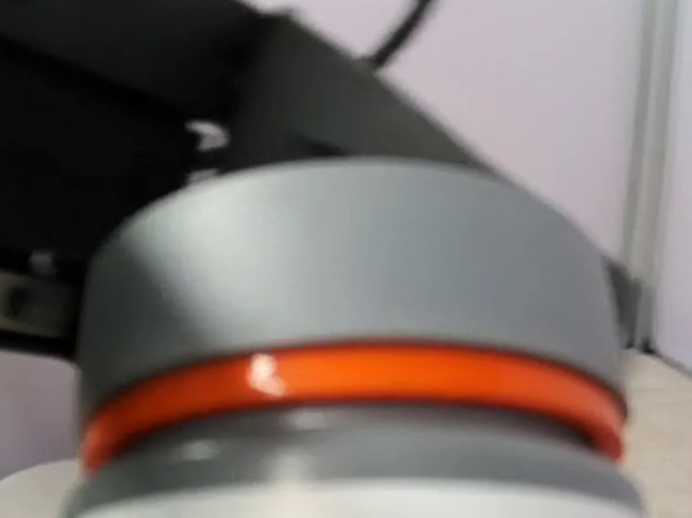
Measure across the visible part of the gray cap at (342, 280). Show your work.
True size ≈ 4.5 cm
Edge pixels: (88, 290), (604, 271)
Size in the image = √((604 − 88)² + (290 − 271)²) = 516 px
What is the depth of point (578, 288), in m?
0.074
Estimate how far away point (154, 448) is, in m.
0.065
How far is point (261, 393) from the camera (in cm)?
6.2
